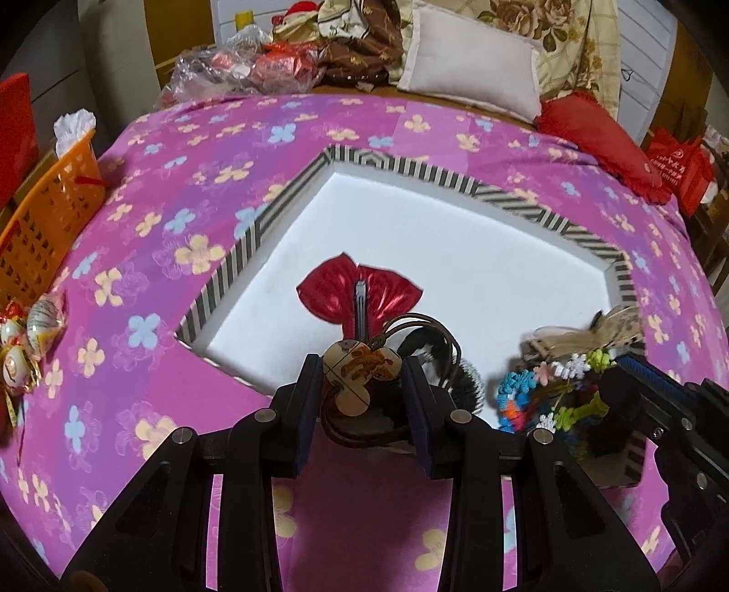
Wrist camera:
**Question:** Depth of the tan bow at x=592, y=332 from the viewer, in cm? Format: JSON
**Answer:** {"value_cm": 15.3}

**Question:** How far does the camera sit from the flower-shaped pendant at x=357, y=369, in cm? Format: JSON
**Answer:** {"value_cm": 12.2}

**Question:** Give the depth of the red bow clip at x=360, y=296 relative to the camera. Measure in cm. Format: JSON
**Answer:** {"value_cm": 17.1}

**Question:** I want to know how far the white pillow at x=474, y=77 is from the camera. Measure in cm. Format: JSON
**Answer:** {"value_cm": 50.8}

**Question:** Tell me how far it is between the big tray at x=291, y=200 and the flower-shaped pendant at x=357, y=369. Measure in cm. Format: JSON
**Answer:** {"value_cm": 16.1}

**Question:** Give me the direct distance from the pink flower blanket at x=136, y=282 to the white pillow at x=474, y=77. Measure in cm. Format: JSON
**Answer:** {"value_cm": 80.1}

